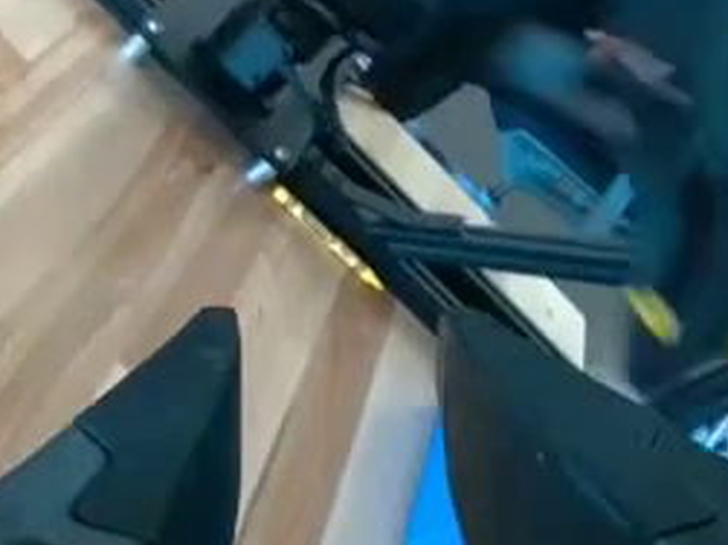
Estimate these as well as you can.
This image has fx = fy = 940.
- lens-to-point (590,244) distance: 591 millimetres
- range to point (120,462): 68 millimetres
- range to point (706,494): 68 millimetres
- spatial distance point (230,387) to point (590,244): 528 millimetres
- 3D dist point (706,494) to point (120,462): 41 millimetres
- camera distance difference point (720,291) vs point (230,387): 214 millimetres
